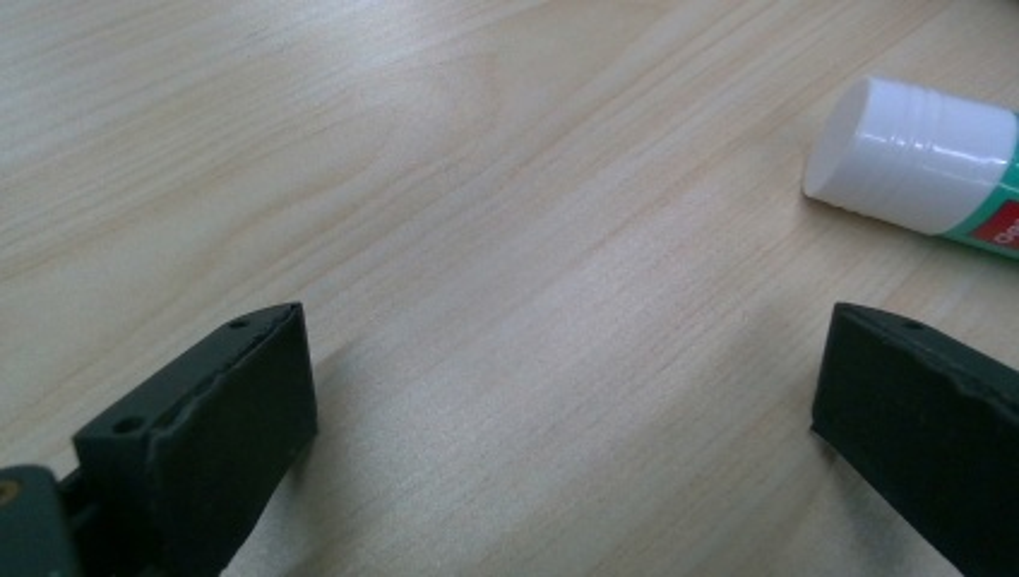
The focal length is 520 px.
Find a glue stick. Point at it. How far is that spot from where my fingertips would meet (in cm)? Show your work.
Where the fingertips would meet: at (554, 323), depth ≈ 11.4 cm
Glue stick: at (919, 169), depth ≈ 9.8 cm
Ahead = object depth − fingertip depth = 9.8 − 11.4 = -1.6 cm
Right of the fingertips ≈ 6.8 cm
Down from the fingertips ≈ -3.0 cm
Distance = √(ahead² + right² + down²) = √((-1.6)² + 6.8² + (-3.0)²) = 7.6 cm
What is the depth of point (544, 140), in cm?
12.9
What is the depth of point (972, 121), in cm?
9.7
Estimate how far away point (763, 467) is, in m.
0.10
